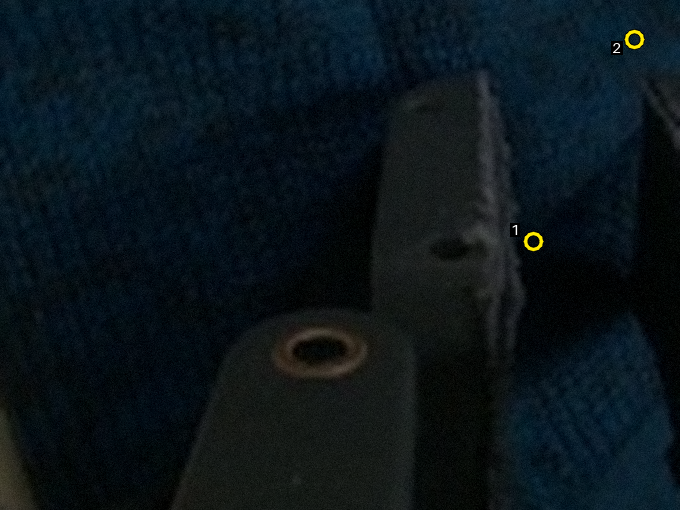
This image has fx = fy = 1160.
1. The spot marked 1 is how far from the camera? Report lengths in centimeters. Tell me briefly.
About 10.8 cm.
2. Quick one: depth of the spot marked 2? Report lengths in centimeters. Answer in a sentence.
It's about 12.0 cm away.
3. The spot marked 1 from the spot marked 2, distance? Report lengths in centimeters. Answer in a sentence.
That's roughly 2.8 cm.
